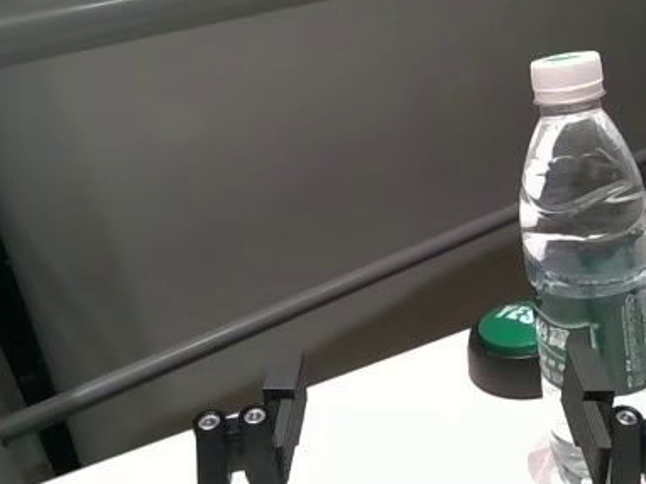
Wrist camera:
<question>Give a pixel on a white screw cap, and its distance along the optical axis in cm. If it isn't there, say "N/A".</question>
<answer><565, 77>, 28 centimeters</answer>
